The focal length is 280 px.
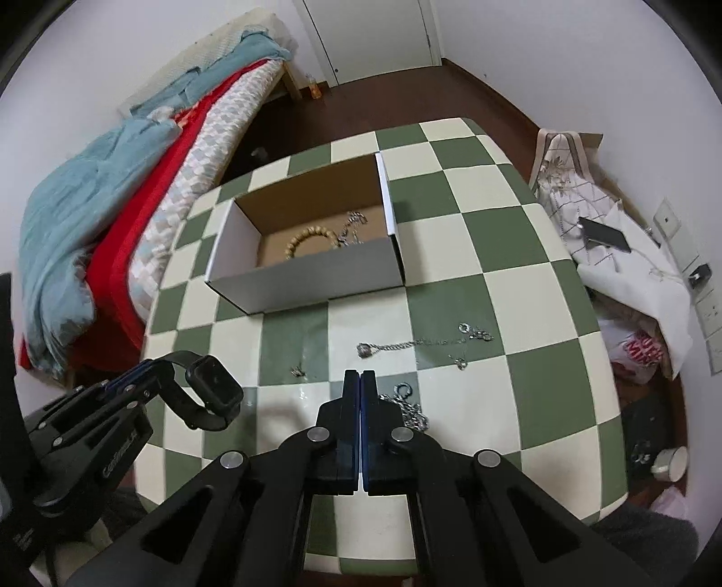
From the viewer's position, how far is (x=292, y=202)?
11.95 inches

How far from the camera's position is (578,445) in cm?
15.2

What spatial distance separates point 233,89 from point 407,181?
1.243 meters

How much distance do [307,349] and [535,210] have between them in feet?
0.954

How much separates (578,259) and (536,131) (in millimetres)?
821

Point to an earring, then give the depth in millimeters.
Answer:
(297, 371), 249 millimeters

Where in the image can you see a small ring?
(403, 389)

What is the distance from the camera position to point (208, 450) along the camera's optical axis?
23.3cm

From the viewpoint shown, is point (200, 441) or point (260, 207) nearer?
point (200, 441)

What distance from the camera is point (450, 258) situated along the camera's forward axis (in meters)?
0.259

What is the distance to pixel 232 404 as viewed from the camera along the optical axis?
0.153m

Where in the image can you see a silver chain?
(410, 413)

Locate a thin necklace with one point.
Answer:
(405, 346)

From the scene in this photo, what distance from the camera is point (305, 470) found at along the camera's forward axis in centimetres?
6.6

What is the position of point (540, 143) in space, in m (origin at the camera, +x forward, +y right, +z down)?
(0.511, 0.465, -0.418)

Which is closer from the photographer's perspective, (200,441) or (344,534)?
(344,534)

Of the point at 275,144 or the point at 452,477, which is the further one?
the point at 275,144

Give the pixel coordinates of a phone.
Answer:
[604,235]

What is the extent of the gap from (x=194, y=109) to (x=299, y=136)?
26.46 inches

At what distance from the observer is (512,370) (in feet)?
0.652

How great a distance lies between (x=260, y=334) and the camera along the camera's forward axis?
0.278 meters

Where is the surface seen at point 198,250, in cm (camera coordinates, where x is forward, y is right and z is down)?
(38.3, -25.6, -8.8)
